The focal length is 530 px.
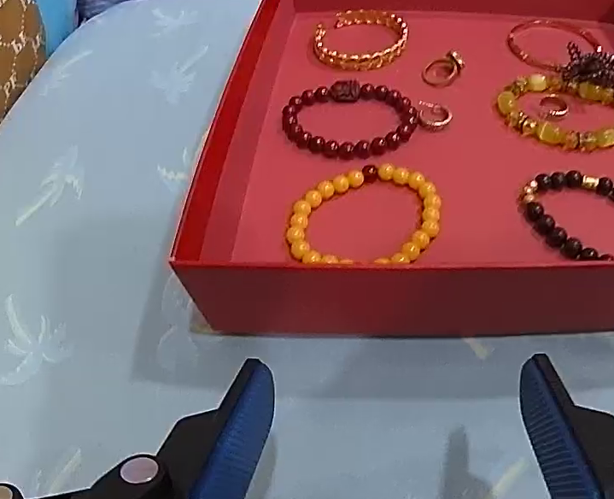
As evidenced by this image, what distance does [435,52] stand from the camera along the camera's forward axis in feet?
0.965

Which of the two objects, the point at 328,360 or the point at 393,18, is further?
the point at 393,18

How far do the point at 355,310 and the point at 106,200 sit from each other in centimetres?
15.2

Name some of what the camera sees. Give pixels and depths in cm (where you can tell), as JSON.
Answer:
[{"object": "yellow bead bracelet", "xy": [365, 215]}, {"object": "gold chain bracelet", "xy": [360, 39]}, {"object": "yellow-green stone bracelet", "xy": [566, 111]}, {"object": "dark tangled chain", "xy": [598, 67]}, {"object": "dark red bead bracelet", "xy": [351, 118]}, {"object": "red tray", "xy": [478, 301], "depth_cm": 16.5}]

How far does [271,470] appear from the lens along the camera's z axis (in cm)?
17.3

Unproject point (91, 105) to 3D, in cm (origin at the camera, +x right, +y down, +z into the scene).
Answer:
(-14.1, -8.9, 31.0)

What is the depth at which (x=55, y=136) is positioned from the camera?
0.297 m

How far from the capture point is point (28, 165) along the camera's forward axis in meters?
0.284

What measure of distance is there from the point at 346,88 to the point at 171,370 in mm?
169

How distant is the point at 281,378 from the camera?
19.3 cm

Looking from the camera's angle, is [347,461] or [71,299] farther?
[71,299]

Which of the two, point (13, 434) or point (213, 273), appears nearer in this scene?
point (213, 273)

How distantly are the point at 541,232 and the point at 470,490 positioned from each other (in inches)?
4.47

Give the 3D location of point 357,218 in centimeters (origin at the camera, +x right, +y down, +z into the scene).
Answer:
(2.2, -1.4, 22.9)

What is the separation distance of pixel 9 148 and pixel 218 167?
0.186 m

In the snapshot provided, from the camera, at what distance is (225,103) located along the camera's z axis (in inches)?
8.34

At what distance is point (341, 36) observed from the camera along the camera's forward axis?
313 millimetres

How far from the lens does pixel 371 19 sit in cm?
31.7
